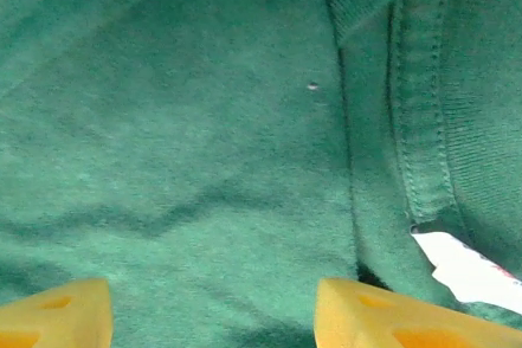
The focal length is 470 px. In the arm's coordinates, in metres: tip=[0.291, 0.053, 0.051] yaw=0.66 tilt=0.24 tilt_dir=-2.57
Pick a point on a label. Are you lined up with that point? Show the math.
Label: at (476, 272)
Where the gripper would land: (243, 199)
Offset right in the image ≈ 0.060 m
Offset up in the image ≈ -0.011 m
Image right, in the arm's axes = (cos(yaw), sin(yaw)) = (cos(0.66), sin(0.66)) = (0.790, 0.613)
Image up, in the arm's axes = (-sin(yaw), cos(yaw)) = (-0.613, 0.790)
Move = offset right · image right + offset up · image up = 0.060 · (0.790, 0.613) + (-0.011) · (-0.613, 0.790) = (0.054, 0.028) m
Target = tip + move = (0.291, 0.053) + (0.054, 0.028) = (0.345, 0.081) m
Length of the move = √(0.054² + 0.028²) = 0.061 m
Lined up (within 0.02 m)? 0.061 ≥ 0.02, so no
